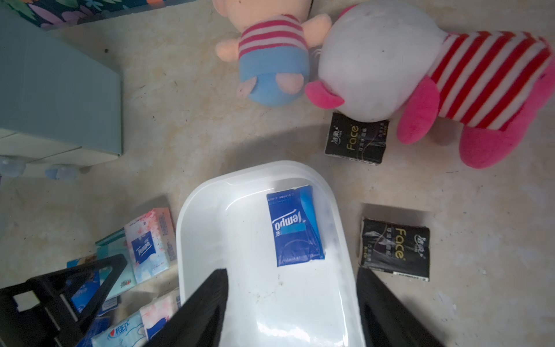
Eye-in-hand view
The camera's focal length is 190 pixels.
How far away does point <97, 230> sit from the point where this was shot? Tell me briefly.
Point <97, 230> sits 29.9 cm from the camera.
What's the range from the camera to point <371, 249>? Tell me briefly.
In this image, the depth of point <371, 249> is roughly 19.5 cm.
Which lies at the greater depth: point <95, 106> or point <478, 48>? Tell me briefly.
Of point <95, 106> and point <478, 48>, the one farther from the camera is point <95, 106>.
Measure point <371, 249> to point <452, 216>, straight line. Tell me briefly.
In the real scene, point <371, 249> and point <452, 216> are separated by 9.5 cm, point to point.
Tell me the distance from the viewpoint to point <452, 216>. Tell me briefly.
Along the camera's viewing axis, point <452, 216> is 20.4 cm out.
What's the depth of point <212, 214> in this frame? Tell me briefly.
From the lens, point <212, 214> is about 23.8 cm away.
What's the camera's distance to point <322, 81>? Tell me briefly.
Measured from the camera, point <322, 81> is 19.5 cm away.
